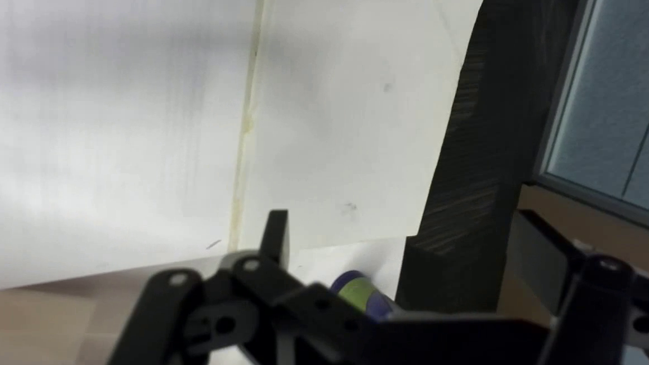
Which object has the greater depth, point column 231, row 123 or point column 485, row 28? point column 485, row 28
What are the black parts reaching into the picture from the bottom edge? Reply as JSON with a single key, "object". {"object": "robot gripper"}
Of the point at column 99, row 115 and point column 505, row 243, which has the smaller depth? the point at column 99, row 115
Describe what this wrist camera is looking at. A flat white surface with a yellowish seam running down it takes up most of the view, with a dark, scuffed strip to its right. The black fingers of a gripper reach in along the bottom, and a purple and green rounded object sits between them. Some brown and tan surfaces show around the lower edges.
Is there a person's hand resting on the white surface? No, there isn't.
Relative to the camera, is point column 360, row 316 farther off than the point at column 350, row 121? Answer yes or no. no
